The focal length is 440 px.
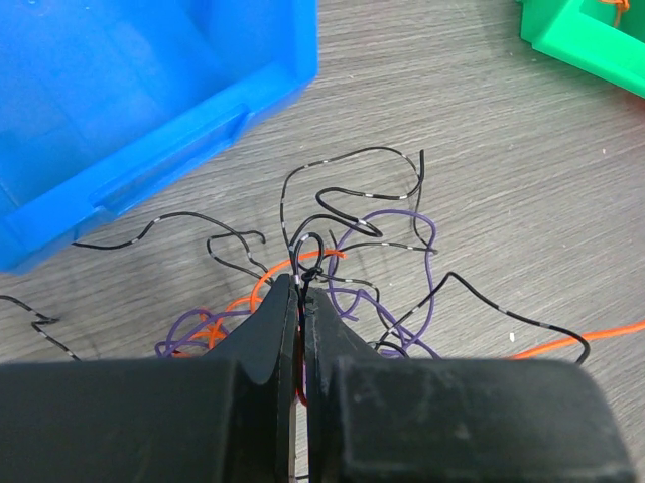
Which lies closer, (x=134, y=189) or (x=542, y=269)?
(x=134, y=189)

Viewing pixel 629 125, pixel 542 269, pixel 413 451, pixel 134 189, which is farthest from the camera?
pixel 629 125

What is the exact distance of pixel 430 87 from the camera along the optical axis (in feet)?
0.954

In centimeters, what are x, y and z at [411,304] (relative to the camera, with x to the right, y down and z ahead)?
(5.4, 3.8, 26.5)

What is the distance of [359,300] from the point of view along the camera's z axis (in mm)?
251

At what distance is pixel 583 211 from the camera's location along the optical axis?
327 mm

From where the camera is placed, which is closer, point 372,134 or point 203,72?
point 203,72

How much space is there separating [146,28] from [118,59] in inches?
0.93

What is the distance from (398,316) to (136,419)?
23.9 centimetres

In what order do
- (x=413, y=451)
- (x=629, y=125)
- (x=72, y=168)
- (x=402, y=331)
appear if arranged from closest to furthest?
(x=413, y=451)
(x=72, y=168)
(x=402, y=331)
(x=629, y=125)

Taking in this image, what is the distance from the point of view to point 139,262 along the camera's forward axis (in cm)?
21.3

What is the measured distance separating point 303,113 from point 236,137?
2.49 inches

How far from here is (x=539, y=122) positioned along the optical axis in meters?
0.323

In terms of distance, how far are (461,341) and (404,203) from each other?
94mm

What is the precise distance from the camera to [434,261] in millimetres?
275

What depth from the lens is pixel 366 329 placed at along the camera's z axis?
0.828 ft

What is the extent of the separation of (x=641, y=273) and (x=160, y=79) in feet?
1.211

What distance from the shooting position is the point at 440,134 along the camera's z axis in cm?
28.9

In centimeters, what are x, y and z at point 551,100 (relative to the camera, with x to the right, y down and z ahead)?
(17.3, -10.7, 33.0)

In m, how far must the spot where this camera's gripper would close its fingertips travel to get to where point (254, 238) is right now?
0.094

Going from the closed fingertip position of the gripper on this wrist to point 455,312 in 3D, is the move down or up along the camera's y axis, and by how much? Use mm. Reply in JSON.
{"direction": "down", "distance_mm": 26}

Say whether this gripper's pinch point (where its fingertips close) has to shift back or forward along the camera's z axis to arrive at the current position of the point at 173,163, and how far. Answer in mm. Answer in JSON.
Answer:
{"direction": "forward", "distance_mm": 33}

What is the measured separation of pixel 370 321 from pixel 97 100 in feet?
0.615

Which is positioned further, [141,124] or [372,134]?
[372,134]

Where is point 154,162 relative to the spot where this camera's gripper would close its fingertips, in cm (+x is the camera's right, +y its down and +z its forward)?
(-5.9, -5.0, 2.0)

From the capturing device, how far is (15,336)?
0.191 meters

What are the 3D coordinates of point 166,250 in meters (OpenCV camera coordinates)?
(-0.079, 0.004, 0.218)
